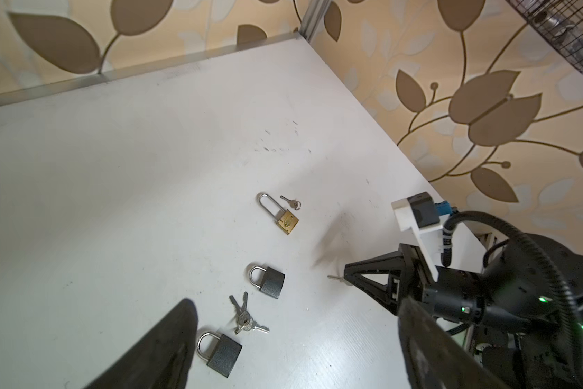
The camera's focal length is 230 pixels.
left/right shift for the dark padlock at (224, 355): Left by 84 millimetres
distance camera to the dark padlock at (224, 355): 268 millimetres
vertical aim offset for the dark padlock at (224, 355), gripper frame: Down by 201 millimetres
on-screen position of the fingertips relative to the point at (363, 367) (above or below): Above
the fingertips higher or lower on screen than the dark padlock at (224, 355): Higher
